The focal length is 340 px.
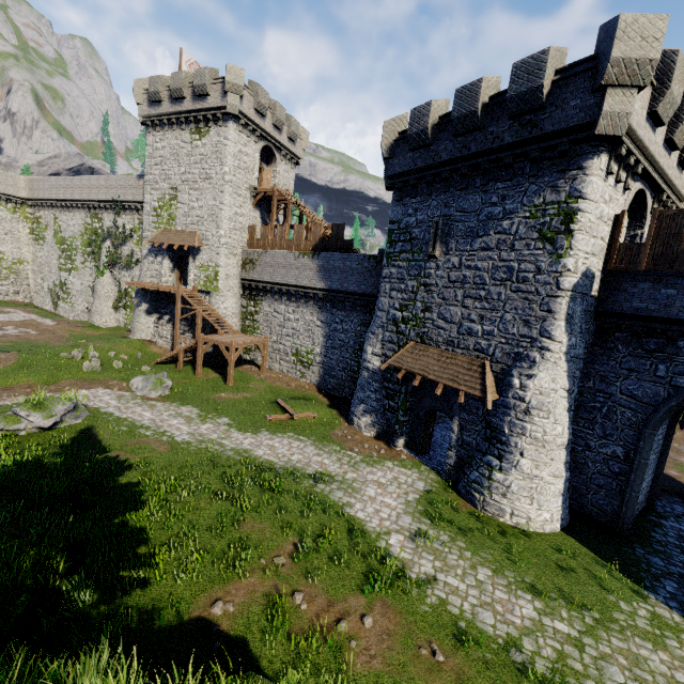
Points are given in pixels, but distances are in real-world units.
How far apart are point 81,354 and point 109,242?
1937 centimetres

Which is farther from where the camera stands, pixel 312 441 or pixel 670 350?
pixel 312 441

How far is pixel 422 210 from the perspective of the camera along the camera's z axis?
17.3 metres

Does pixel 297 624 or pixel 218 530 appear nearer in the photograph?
pixel 297 624

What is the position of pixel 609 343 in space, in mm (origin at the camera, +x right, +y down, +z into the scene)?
(10788, 65, 13781)

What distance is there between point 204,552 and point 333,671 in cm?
479

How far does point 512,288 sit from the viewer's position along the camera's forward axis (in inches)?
537

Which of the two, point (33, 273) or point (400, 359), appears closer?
point (400, 359)

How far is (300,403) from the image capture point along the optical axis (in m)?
22.2

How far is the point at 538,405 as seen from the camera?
41.3 feet

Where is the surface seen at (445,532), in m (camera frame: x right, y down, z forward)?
(3.66, 6.76, 12.12)

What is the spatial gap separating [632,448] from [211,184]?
31740 millimetres

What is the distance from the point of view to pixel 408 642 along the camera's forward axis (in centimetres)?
810

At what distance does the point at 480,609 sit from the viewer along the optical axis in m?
9.22

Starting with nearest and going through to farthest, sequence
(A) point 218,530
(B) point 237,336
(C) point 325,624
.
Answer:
(C) point 325,624 < (A) point 218,530 < (B) point 237,336

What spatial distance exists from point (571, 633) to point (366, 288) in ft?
59.6

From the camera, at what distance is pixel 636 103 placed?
437 inches

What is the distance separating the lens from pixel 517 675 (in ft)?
25.1

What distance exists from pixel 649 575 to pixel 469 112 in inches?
711

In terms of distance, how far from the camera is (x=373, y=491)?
557 inches

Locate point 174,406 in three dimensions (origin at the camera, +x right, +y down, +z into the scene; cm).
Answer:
(-984, 380, 2012)

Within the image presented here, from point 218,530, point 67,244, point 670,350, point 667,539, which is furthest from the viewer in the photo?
point 67,244

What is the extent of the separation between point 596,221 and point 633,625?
490 inches
